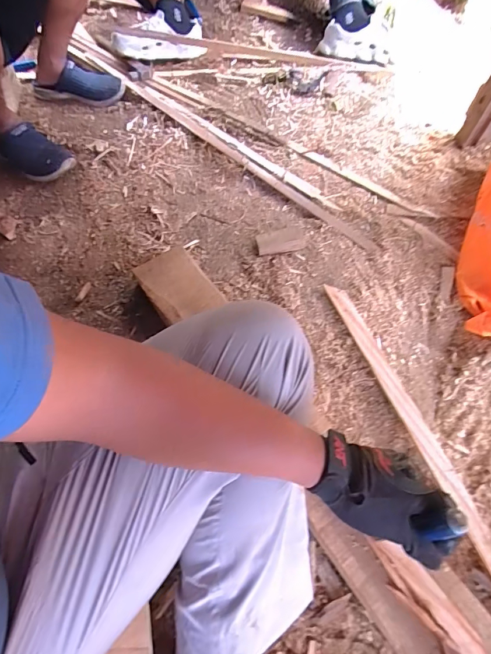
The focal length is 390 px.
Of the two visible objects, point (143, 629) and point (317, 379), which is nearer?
point (143, 629)

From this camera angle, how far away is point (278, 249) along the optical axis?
0.85m

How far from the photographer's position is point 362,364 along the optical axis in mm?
739

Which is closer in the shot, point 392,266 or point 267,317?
point 267,317

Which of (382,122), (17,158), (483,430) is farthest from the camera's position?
(382,122)

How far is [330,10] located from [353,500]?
55.98 inches

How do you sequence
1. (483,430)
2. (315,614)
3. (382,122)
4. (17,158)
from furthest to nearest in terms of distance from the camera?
(382,122)
(17,158)
(483,430)
(315,614)

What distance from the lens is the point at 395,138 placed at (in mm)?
1041

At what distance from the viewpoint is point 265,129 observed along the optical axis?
1048 millimetres

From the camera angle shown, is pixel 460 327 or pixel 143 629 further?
pixel 460 327

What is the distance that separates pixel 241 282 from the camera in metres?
0.83

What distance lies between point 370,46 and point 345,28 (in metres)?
0.09

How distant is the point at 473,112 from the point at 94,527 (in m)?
1.12

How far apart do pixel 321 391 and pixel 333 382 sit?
3.0 centimetres

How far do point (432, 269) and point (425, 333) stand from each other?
154mm

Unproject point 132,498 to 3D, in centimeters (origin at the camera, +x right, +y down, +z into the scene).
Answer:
(-10.8, 16.5, 37.7)

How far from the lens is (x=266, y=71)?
1.15 meters

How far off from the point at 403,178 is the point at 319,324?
46.6 centimetres

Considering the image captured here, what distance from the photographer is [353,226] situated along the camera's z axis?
2.941ft

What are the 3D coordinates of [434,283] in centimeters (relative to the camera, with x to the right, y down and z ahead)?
(40.4, -9.3, 83.7)

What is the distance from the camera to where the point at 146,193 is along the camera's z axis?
37.46 inches

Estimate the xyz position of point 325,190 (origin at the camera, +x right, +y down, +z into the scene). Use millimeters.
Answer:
(194, -330, 950)

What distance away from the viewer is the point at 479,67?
148.4cm
